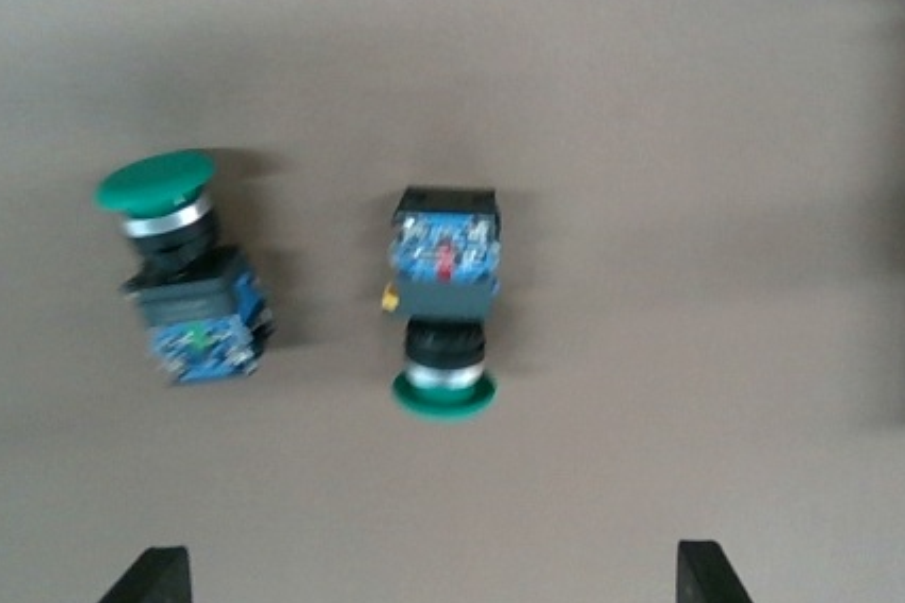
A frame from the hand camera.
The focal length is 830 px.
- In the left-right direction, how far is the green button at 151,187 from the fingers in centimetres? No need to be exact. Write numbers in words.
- ten centimetres to the left
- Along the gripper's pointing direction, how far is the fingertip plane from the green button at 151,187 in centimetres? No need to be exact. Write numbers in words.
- eleven centimetres
